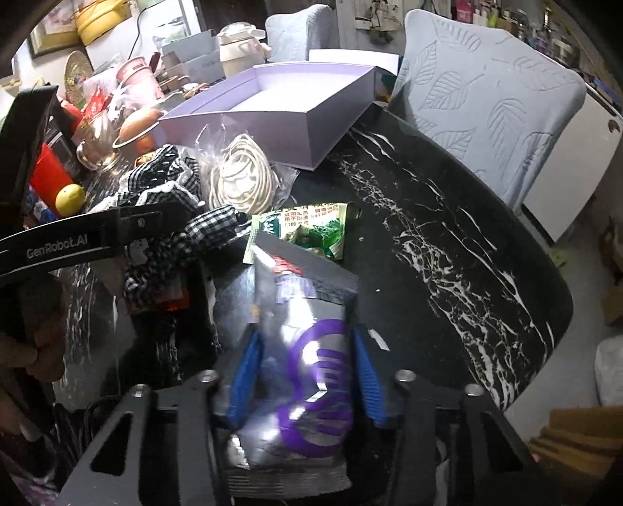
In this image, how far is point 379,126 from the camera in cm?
24.4

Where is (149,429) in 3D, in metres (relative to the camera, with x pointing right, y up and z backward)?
(-0.048, -0.051, -0.049)

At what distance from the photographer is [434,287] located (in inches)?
5.34

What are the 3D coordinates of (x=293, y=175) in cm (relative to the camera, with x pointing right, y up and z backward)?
(-1.2, 8.0, -20.3)

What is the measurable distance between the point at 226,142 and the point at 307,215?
0.460 feet

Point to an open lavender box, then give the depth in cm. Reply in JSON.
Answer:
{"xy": [279, 130], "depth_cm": 18.0}

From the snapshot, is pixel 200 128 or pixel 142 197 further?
pixel 200 128

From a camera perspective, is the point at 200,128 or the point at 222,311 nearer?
the point at 222,311

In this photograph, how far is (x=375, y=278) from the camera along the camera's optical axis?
144 mm

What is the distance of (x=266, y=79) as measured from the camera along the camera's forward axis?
1.088 ft

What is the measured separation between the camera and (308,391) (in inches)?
3.03

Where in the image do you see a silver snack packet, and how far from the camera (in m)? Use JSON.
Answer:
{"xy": [300, 350], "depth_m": 0.086}

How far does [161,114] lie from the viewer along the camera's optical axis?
0.244 meters

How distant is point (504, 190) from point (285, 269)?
17.65 inches

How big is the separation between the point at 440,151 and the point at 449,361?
0.215 m

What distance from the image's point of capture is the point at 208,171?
0.192 m

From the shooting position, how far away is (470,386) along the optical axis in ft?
0.209

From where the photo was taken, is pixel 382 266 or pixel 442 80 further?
pixel 442 80

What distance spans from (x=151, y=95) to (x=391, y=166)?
0.530 m
